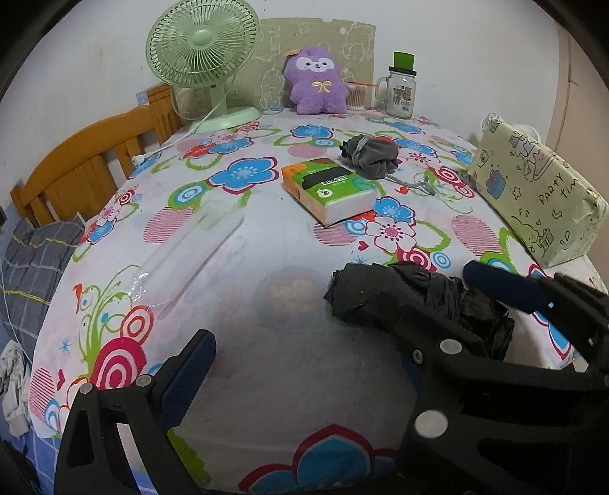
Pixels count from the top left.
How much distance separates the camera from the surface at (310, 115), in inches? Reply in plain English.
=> Seen from the camera, the surface at (310, 115) lies at a depth of 17.6 in.
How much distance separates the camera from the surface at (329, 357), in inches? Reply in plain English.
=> Seen from the camera, the surface at (329, 357) lies at a depth of 4.4 in.
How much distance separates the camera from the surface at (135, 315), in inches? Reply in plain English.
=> Seen from the camera, the surface at (135, 315) lies at a depth of 5.0 in.
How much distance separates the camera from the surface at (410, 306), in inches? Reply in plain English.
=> Seen from the camera, the surface at (410, 306) lies at a depth of 3.1 in.
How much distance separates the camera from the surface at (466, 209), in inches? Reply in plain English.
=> Seen from the camera, the surface at (466, 209) lies at a depth of 7.9 in.
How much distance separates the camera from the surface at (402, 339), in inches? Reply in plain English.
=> Seen from the camera, the surface at (402, 339) lies at a depth of 2.8 in.
